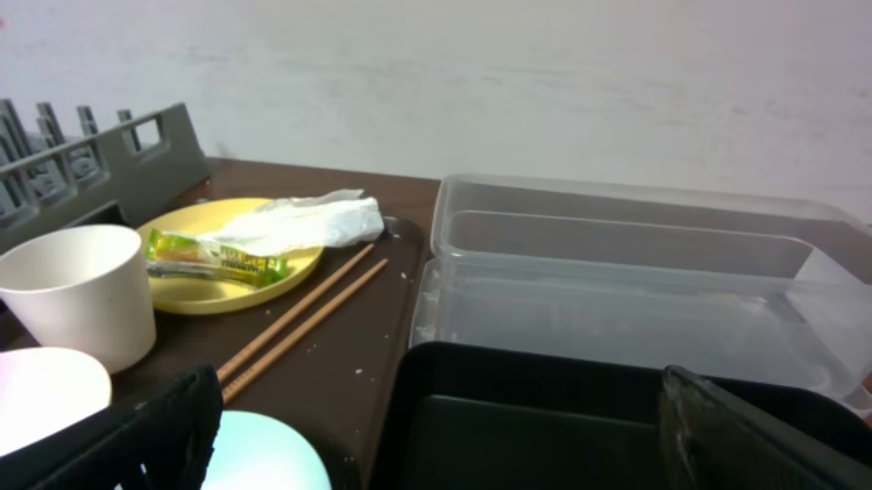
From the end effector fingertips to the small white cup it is 25.5 centimeters.
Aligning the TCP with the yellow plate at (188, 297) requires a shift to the left.
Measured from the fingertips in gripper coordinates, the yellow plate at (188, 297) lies 20.7 centimeters to the left, 12.4 centimeters down and 24.4 centimeters forward.
